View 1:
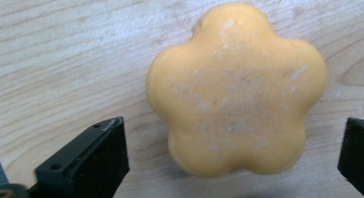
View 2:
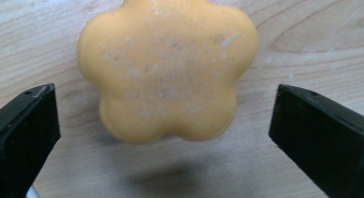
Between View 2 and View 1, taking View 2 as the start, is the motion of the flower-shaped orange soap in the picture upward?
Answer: no
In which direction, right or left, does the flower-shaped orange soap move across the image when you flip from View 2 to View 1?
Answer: right
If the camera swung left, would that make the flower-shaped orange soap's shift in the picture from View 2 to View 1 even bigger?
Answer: yes
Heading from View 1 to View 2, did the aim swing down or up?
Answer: down
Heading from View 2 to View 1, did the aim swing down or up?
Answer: up
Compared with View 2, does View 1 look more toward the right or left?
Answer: left
